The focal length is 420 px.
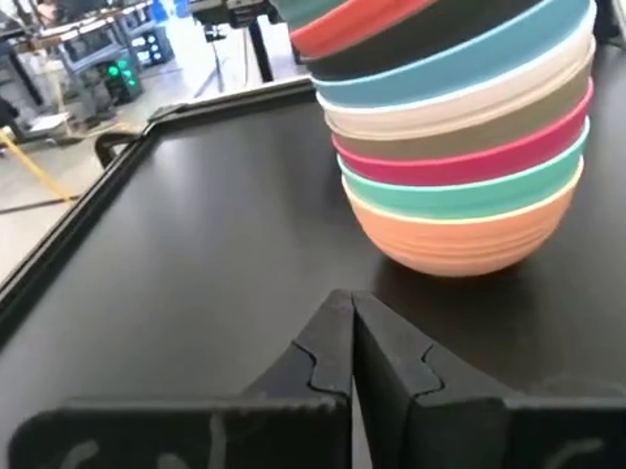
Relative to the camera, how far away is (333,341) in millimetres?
75

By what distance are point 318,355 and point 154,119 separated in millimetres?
732

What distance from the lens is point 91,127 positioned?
378.0cm

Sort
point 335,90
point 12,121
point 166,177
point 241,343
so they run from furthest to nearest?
1. point 12,121
2. point 166,177
3. point 241,343
4. point 335,90

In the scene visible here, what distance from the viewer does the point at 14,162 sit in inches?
137.37

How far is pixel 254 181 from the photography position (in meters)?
0.486

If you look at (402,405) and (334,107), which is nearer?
(402,405)

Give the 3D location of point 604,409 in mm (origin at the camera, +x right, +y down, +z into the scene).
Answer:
(25, 15, 35)

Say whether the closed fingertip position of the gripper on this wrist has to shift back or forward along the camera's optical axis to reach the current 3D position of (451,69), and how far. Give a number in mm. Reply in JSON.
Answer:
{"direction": "forward", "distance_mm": 67}

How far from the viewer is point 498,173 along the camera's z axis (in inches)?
8.01

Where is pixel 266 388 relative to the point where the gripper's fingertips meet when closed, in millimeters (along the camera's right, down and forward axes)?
(-17, 2, -49)

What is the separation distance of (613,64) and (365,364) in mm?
635

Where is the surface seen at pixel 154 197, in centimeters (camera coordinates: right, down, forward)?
(-19.3, -4.5, 51.2)

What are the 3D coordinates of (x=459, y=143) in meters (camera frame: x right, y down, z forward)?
(0.068, -0.042, 0.197)

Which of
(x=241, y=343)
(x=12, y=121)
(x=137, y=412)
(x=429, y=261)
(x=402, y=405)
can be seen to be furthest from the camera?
(x=12, y=121)

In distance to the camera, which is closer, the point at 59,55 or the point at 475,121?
the point at 475,121

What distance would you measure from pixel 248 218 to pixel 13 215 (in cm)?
283.6

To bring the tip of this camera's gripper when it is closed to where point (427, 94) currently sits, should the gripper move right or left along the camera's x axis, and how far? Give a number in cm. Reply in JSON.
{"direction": "right", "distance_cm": 4.0}

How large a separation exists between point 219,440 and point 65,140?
4.195 metres

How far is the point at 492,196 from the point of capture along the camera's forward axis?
210mm

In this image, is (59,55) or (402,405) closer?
(402,405)

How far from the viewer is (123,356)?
305 mm

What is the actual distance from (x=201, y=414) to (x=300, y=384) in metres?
0.028

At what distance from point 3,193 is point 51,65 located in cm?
141.1

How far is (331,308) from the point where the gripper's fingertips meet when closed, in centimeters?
1.7

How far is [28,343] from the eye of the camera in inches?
13.37

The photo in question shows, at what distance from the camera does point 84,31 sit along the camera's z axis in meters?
3.873
